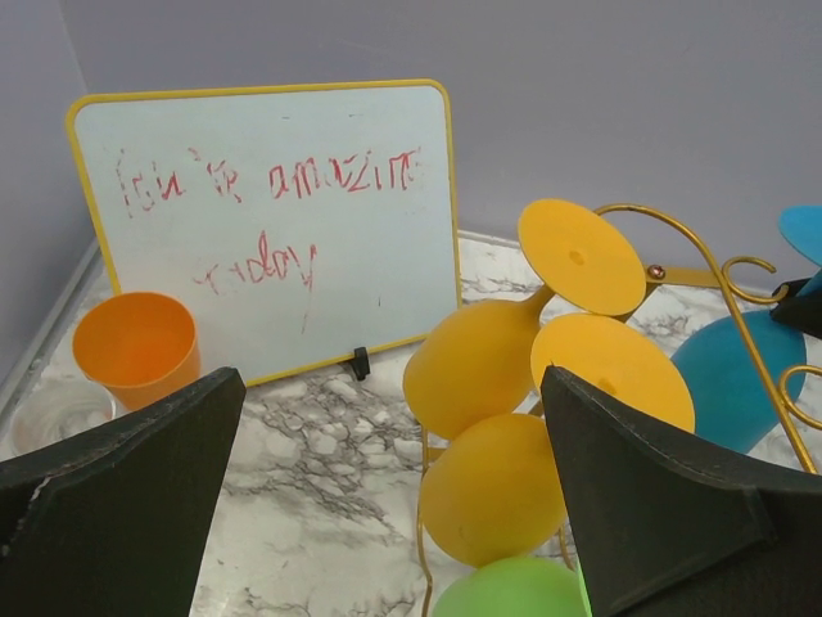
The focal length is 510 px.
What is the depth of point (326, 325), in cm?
53.5
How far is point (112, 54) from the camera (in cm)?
56.8
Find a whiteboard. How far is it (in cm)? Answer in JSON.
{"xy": [289, 211], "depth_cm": 48.6}
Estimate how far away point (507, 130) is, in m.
0.628
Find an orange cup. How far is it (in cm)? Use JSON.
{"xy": [135, 341], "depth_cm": 41.5}
